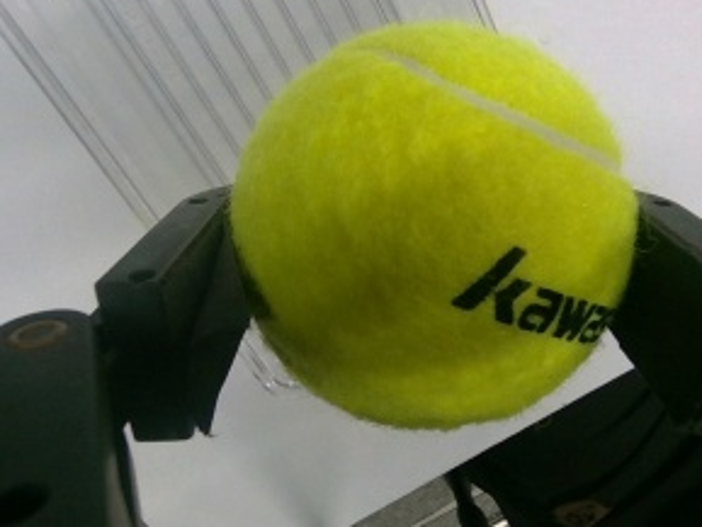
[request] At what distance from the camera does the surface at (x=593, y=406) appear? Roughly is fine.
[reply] 31 cm.
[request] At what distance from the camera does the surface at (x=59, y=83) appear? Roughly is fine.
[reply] 19 cm.
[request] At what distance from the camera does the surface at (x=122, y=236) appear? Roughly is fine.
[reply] 21 cm.
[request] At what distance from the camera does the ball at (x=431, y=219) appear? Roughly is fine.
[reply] 6 cm.
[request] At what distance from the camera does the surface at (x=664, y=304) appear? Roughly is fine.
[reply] 8 cm.
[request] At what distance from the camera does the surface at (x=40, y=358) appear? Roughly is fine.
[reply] 7 cm.
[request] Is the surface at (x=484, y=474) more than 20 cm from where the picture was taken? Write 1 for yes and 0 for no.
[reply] 1
